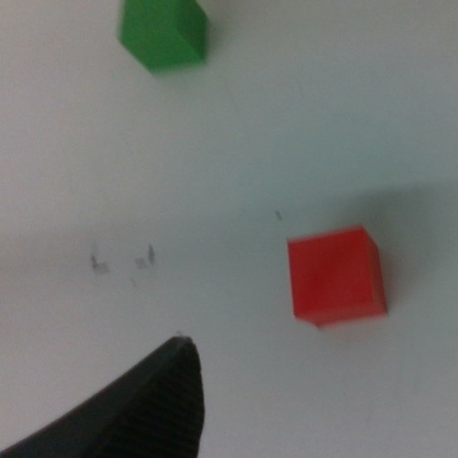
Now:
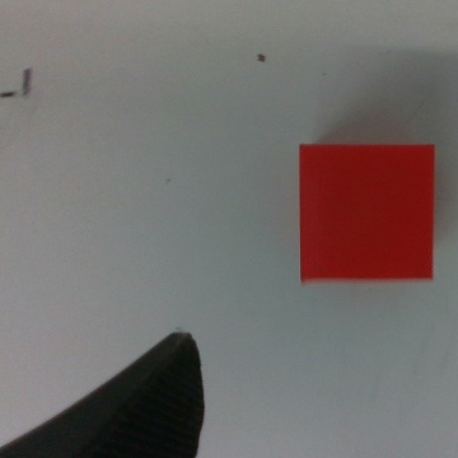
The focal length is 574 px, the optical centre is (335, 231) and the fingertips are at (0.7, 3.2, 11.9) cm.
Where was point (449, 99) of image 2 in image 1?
[390, 213]
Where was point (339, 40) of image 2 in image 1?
[321, 197]
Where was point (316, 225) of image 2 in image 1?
[299, 282]
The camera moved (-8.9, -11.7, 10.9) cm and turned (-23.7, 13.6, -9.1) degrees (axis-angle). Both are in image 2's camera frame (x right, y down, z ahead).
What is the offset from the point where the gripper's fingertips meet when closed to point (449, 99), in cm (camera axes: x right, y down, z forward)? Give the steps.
In image 1: (390, 213)
Lens distortion: small
With the camera's turn undone = (390, 213) rotated by (23.7, -13.6, 9.1) degrees = (273, -45)
Parallax in x = 273 − 449 = -176 px
Pixels from centre = 273 − 335 = -62 px
Depth = (focal length × move right − pixels from centre × move ahead) / parallax = (574 × (-8.9) − (-62) × 10.9) / (-176) = (-5108.6 − (-675.8)) / (-176) = -4432.8 / (-176) = 25.2 cm
Right of the camera = (x − centre x) × depth / focal length = (449 − 335) × 25.2 / 574 = 5.0 cm
Down from the camera = (y − centre y) × depth / focal length = (99 − 231) × 25.2 / 574 = -5.8 cm
Offset = (right, down, depth) − fingertips = (5.0, -5.8, 25.2) − (0.7, 3.2, 11.9) = (4.3, -9.0, 13.3) cm
Between the fingers? no
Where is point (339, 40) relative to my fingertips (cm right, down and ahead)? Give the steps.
In image 1: (321, 197)
Lens distortion: small
With the camera's turn undone = (321, 197) rotated by (23.7, -13.6, 9.1) degrees = (197, -83)
Parallax in x = 197 − 339 = -142 px
Pixels from centre = 197 − 335 = -138 px
Depth = (focal length × move right − pixels from centre × move ahead) / parallax = (574 × (-8.9) − (-138) × 10.9) / (-142) = (-5108.6 − (-1504.2)) / (-142) = -3604.4 / (-142) = 25.4 cm
Right of the camera = (x − centre x) × depth / focal length = (339 − 335) × 25.4 / 574 = 0.2 cm
Down from the camera = (y − centre y) × depth / focal length = (40 − 231) × 25.4 / 574 = -8.5 cm
Offset = (right, down, depth) − fingertips = (0.2, -8.5, 25.4) − (0.7, 3.2, 11.9) = (-0.5, -11.7, 13.5) cm
Between the fingers? no
